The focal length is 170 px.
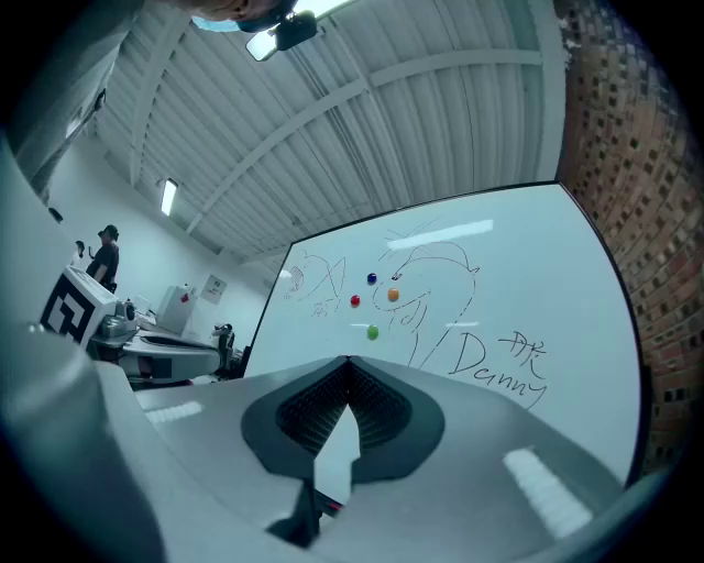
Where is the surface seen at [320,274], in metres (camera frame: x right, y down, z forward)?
(-0.112, -0.011, 0.630)

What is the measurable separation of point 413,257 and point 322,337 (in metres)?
0.352

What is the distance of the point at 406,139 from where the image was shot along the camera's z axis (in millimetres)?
1190

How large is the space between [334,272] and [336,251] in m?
0.102

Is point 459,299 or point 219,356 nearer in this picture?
point 219,356

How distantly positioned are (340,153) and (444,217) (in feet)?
4.771

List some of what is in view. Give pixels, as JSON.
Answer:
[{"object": "person", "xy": [103, 254]}]

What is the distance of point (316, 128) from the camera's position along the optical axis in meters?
1.214

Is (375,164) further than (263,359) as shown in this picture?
Yes

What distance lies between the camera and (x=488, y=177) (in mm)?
1238

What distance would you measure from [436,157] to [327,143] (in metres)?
1.044

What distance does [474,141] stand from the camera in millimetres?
1010

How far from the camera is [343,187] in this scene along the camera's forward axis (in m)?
1.765

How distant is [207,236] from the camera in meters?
3.095

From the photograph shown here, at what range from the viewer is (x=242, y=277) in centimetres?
376.5

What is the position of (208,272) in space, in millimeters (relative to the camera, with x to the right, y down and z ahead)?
(-3182, -113, 3083)

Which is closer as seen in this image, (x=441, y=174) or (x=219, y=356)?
(x=219, y=356)

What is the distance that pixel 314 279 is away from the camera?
2.082 feet
